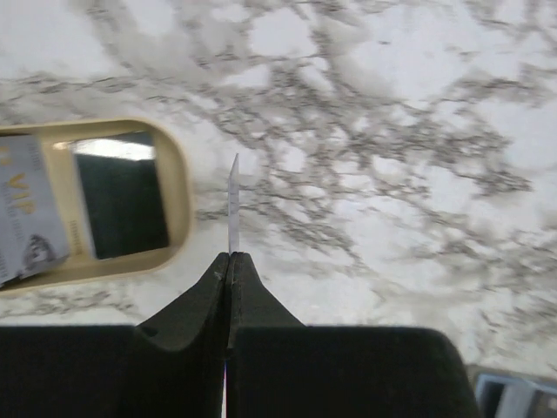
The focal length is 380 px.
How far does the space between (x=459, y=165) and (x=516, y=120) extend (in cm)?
7.8

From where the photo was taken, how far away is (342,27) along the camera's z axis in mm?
316

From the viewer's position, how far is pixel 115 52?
10.31 inches

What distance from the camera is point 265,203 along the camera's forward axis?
30.8 cm

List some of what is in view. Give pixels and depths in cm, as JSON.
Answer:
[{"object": "tray", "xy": [180, 178], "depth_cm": 27.7}]

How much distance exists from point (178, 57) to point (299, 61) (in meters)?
0.096

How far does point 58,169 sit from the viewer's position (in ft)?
0.821

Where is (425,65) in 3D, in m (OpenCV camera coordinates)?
(0.129, -0.127, 0.344)

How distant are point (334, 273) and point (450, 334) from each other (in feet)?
0.479

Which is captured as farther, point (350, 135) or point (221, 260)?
point (350, 135)

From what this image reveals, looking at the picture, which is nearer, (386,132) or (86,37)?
(86,37)

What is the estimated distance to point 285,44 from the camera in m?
0.302

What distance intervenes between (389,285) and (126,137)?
25.8 cm

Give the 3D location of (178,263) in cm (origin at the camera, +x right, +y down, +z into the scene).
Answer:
(-7.8, 4.3, 29.0)

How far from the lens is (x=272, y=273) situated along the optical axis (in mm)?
315

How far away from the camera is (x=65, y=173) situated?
9.90 inches

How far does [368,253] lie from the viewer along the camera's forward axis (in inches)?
13.50

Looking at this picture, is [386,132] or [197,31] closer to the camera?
[197,31]
